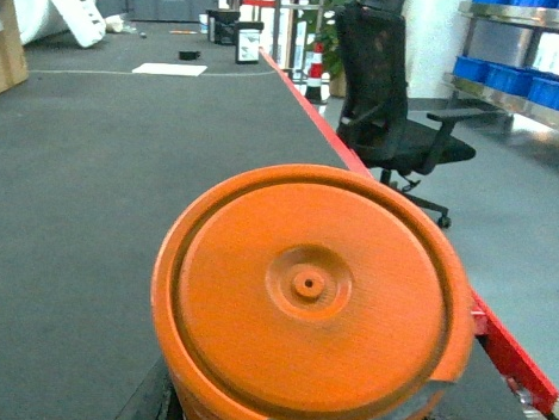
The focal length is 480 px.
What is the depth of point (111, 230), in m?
0.609
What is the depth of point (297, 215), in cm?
6.9
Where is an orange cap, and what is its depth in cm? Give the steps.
Pixel: (312, 301)
Edges: (153, 304), (468, 287)
Size in the image = √((468 - 153)² + (304 - 287)²) = 315 px
True size ≈ 4.4 cm
Distance = focal length × true size / size in the image = 480 × 4.4 / 315 = 6.7 cm
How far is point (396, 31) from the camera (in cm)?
171.3
